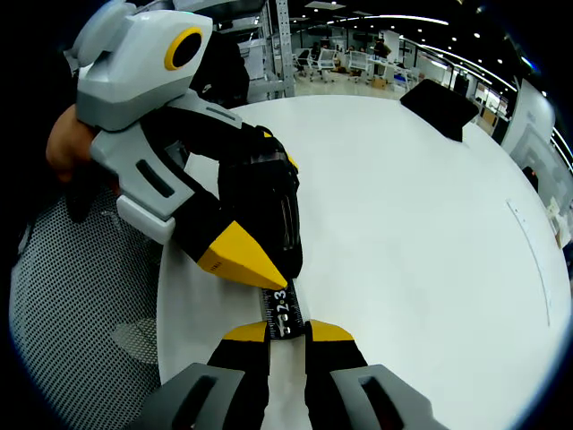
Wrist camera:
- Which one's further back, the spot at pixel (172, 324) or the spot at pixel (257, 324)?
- The spot at pixel (172, 324), by depth.
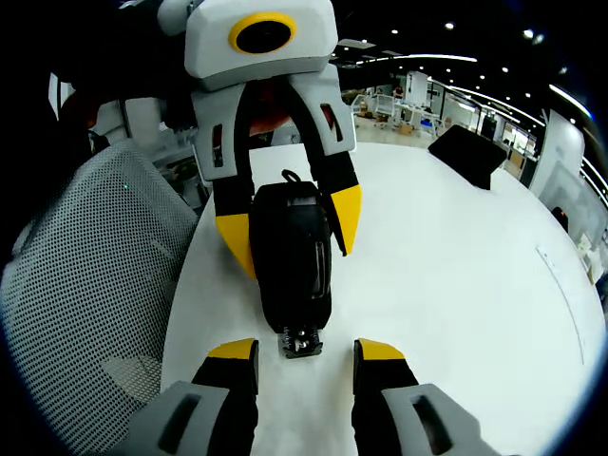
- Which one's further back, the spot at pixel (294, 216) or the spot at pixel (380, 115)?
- The spot at pixel (380, 115), by depth.
